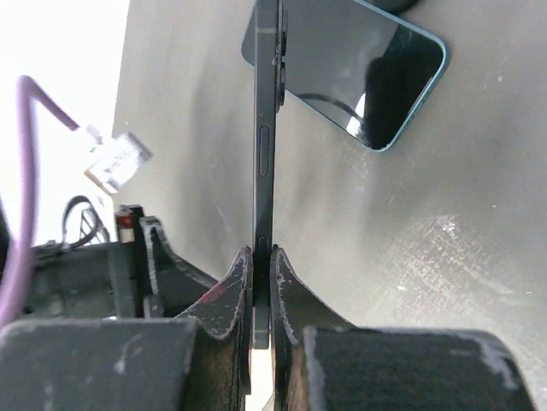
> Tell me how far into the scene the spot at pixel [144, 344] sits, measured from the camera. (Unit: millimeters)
roughly 33 mm
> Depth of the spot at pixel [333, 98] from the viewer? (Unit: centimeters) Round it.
roughly 22 cm
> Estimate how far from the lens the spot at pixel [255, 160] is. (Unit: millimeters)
roughly 115 mm
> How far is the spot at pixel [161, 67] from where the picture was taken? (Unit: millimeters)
roughly 355 mm
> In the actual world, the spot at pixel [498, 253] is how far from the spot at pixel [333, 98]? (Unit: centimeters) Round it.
roughly 14 cm
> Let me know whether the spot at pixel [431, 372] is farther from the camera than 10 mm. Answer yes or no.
yes
